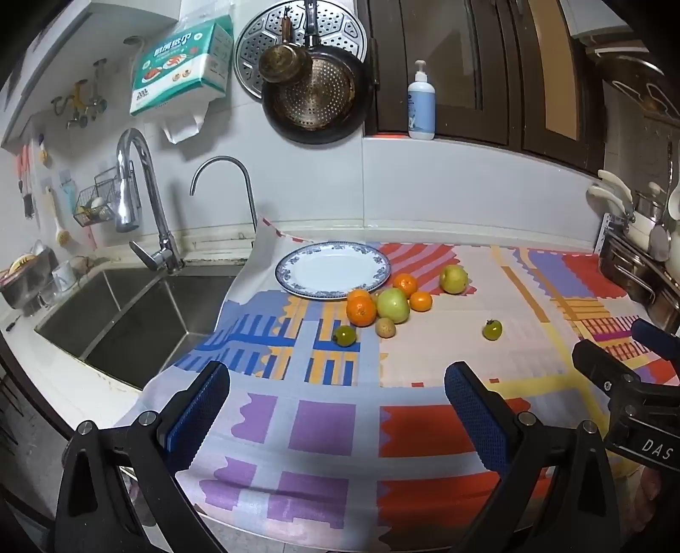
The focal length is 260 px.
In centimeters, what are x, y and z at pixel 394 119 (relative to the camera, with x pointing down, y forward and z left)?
(-38.8, 49.9, -13.1)

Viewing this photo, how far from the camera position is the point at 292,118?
431 millimetres

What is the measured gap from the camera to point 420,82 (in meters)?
0.398

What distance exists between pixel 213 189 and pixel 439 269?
560 mm

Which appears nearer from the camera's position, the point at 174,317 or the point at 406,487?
the point at 406,487

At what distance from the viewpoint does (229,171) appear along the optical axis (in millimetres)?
543

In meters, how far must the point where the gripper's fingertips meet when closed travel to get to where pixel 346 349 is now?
0.206

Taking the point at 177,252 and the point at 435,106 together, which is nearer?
the point at 435,106

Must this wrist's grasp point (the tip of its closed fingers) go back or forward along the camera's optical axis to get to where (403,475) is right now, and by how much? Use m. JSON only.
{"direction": "forward", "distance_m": 0.057}

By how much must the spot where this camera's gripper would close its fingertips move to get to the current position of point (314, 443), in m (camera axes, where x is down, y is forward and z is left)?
(0.115, 0.092, 0.022)

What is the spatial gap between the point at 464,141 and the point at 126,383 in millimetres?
809

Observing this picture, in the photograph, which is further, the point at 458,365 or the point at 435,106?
the point at 435,106

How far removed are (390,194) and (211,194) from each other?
0.441 metres

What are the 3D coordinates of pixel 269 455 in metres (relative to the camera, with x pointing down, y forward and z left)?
(0.160, 0.209, 0.065)

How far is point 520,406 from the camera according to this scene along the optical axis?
224 millimetres

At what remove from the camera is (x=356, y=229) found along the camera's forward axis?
580mm

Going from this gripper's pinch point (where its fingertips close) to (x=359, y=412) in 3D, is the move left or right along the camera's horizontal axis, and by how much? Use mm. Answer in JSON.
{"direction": "right", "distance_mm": 23}

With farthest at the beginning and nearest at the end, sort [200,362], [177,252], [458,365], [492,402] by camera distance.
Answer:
1. [177,252]
2. [200,362]
3. [458,365]
4. [492,402]

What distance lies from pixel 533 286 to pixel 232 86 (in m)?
0.778

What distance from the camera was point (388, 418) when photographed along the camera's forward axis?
0.793 feet

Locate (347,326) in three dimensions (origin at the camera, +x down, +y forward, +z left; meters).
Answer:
(0.049, 0.335, -0.013)

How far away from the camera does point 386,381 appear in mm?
284

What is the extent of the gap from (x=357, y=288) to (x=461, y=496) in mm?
342

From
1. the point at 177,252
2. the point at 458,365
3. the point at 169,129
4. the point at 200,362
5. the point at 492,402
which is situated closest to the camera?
the point at 492,402

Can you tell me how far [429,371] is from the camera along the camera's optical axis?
0.954 feet

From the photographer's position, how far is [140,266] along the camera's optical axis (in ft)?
2.109

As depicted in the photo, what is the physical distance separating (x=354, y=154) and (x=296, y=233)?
0.226 metres
